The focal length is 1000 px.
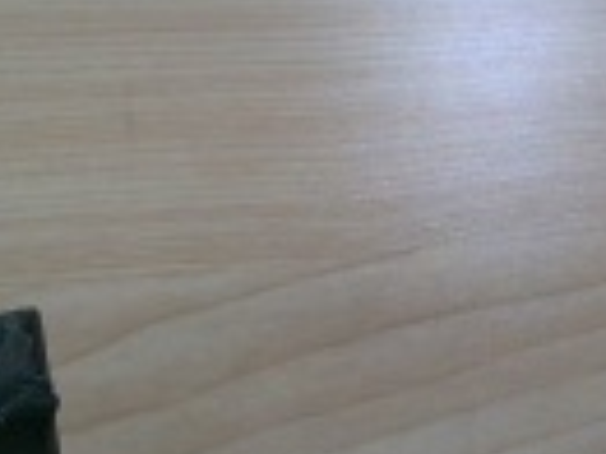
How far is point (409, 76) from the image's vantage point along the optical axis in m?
0.186

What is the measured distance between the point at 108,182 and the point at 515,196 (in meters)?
0.066

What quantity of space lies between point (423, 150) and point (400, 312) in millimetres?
36

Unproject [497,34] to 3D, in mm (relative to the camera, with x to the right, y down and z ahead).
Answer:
(38, -37, 195)

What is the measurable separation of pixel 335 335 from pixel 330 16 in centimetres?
7.9

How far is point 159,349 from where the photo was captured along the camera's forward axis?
5.66 inches

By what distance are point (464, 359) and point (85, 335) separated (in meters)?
0.054

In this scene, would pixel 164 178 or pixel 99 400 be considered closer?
pixel 99 400

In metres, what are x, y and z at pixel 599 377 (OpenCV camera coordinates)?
(0.042, 0.021, 0.137)

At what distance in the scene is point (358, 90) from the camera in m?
0.184

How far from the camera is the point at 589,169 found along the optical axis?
0.168 meters

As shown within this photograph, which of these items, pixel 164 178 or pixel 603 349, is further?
pixel 164 178

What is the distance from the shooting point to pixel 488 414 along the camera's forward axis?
13.3cm

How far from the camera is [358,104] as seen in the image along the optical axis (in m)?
0.181

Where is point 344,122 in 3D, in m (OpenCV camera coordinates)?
(0.008, -0.018, 0.178)

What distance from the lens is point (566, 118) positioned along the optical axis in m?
0.177

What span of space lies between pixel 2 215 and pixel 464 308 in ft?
0.240

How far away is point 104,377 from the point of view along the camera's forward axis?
0.462 feet

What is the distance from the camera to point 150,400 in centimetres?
13.8
